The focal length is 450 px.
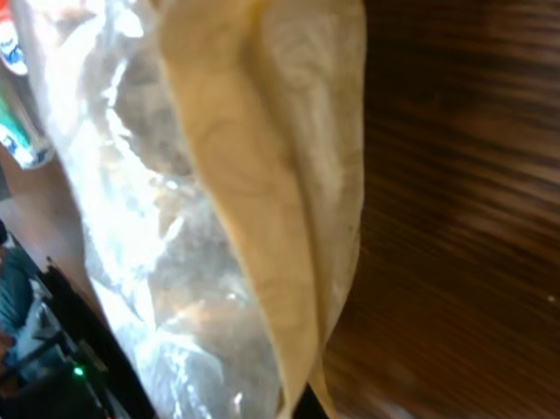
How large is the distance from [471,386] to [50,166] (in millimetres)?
320

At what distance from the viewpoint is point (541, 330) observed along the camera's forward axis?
0.10 metres

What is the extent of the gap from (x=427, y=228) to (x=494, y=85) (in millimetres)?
36

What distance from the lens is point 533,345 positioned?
0.10 meters

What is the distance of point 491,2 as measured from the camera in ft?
0.25

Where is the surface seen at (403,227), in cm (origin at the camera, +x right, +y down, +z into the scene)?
(3.0, 0.4, 11.0)

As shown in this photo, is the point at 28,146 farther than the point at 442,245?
Yes

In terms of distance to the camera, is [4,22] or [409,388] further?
[4,22]

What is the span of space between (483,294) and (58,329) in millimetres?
403

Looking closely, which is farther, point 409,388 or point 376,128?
point 409,388

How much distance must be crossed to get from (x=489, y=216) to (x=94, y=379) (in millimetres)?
362

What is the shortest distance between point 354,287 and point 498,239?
0.05 m

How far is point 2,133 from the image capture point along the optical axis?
0.830ft

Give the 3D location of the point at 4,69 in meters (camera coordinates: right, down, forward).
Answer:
(-0.156, -0.079, 0.240)

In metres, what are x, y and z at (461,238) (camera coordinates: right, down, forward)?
(0.040, 0.006, 0.100)

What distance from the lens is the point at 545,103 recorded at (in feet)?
0.25

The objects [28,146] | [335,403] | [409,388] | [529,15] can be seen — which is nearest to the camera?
[529,15]

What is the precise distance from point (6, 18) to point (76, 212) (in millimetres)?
163

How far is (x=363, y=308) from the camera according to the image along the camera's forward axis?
13.3 centimetres

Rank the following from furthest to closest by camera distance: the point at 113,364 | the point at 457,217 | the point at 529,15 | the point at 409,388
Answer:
1. the point at 113,364
2. the point at 409,388
3. the point at 457,217
4. the point at 529,15

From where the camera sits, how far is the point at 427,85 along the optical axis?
9.1 centimetres

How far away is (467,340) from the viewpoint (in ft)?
0.36

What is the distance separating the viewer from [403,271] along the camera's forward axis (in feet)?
0.38
